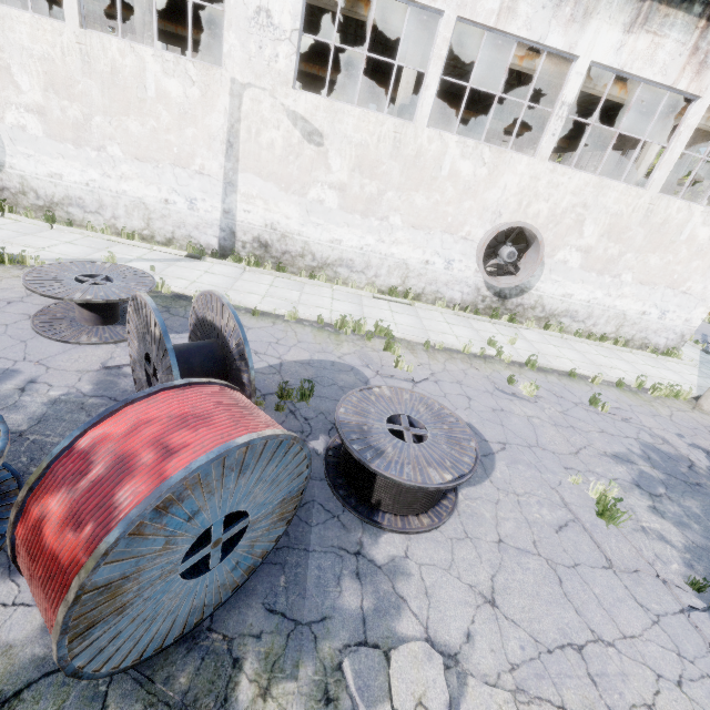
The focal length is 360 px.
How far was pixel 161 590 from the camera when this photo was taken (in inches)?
101

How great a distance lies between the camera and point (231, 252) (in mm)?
12445

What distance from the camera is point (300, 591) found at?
12.1ft

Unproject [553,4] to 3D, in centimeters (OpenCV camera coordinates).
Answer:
(534, -944, 957)

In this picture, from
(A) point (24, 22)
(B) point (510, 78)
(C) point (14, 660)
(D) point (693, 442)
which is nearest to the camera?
(C) point (14, 660)

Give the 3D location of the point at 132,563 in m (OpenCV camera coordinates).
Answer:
(-1.36, 1.27, 2.18)

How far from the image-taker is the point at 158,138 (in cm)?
1077

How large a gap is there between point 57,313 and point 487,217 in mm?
12237

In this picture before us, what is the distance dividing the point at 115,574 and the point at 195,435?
2.89 ft

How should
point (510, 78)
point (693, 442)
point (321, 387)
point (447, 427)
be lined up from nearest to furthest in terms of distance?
1. point (447, 427)
2. point (321, 387)
3. point (693, 442)
4. point (510, 78)

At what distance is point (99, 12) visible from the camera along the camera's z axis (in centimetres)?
2288

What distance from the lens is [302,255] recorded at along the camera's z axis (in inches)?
495

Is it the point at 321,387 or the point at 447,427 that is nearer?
the point at 447,427

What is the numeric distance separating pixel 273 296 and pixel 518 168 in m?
8.84

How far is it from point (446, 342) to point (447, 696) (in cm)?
801

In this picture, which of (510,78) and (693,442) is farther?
(510,78)

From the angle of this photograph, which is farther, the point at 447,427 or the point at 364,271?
the point at 364,271

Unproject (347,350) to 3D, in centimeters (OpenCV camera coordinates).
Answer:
(-18, -12, 866)

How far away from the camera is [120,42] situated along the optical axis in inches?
382

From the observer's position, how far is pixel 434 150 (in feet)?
36.5

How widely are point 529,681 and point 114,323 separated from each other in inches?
334

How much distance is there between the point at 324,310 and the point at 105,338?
18.1ft

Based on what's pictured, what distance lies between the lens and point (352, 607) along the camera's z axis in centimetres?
366
